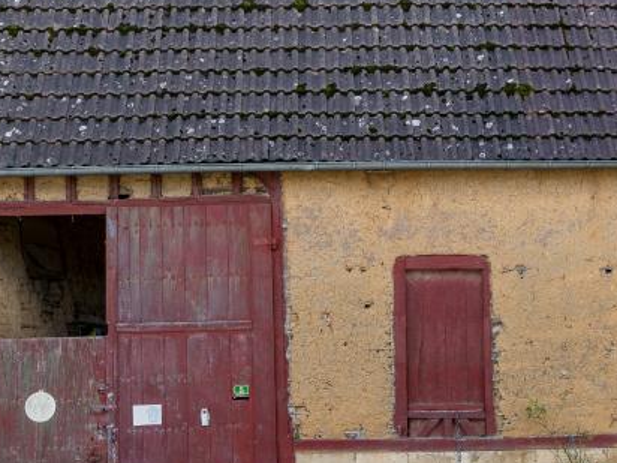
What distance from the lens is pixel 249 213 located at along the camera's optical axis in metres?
12.0

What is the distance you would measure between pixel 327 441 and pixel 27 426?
2640 mm

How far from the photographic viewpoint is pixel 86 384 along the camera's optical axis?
39.3ft

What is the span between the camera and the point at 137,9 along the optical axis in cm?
1319

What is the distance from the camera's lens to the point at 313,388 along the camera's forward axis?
11864 mm

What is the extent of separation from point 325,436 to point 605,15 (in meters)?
5.05

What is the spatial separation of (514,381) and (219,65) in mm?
4043

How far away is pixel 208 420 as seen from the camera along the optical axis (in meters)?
11.9

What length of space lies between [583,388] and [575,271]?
3.52 ft

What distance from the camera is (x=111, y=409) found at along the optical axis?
11.9 metres

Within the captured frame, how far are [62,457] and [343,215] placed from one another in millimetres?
3294

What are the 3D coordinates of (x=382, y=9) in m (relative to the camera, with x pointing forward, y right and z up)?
(13.09, 0.74, 2.19)

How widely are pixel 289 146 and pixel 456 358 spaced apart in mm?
2439

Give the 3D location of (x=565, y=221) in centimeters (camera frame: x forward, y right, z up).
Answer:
(1192, 235, 10)

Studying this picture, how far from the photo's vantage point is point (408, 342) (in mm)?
11923

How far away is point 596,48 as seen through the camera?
12691 mm

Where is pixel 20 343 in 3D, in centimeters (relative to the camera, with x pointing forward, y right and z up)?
(1203, -254, -101)

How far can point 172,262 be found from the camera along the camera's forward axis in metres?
12.1
